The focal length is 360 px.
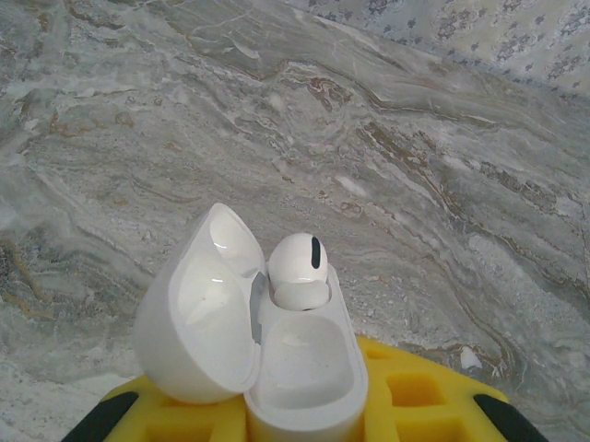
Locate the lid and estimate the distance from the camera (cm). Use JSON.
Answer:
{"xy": [198, 312], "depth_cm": 5.9}

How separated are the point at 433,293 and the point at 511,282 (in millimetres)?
103

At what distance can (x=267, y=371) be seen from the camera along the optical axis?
64 millimetres

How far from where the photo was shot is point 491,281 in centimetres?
34.9

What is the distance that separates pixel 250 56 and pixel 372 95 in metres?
0.144

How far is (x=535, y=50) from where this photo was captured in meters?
0.547

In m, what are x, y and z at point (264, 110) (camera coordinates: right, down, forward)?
(-0.027, -0.105, 0.340)

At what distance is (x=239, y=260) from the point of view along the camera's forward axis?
7.9 centimetres

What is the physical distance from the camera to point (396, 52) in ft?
1.554

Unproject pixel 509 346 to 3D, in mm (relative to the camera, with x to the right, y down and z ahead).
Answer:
(194, 113, 321)

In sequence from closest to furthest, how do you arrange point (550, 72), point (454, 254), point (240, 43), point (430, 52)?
point (454, 254)
point (240, 43)
point (430, 52)
point (550, 72)

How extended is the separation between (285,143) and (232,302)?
0.916 ft

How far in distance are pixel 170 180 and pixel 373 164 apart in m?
0.197

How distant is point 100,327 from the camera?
0.214m

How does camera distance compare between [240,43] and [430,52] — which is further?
[430,52]

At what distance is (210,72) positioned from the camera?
1.106ft

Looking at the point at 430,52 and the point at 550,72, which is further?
the point at 550,72

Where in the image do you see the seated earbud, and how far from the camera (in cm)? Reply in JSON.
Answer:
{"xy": [298, 266], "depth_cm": 8.1}

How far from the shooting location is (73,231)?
0.760 feet

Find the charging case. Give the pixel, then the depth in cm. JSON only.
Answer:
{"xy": [304, 367], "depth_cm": 6.4}
